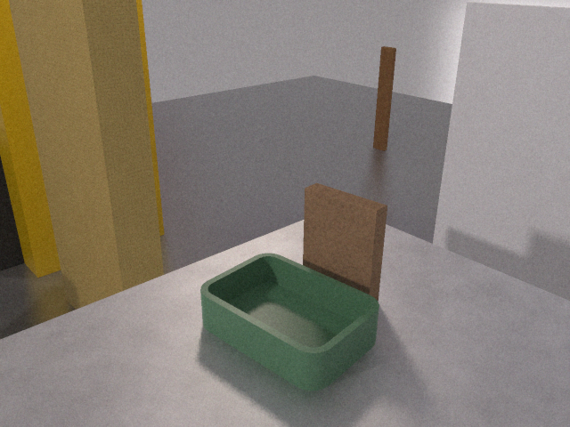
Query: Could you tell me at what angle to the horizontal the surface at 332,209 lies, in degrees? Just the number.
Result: 90
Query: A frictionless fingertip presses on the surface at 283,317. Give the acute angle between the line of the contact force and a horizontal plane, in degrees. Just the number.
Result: 90
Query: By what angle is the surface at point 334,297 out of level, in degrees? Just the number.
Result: 90
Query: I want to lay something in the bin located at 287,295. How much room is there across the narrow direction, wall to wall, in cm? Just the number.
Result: 10
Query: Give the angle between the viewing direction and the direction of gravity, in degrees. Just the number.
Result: 65
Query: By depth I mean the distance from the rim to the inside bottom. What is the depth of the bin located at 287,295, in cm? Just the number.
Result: 4
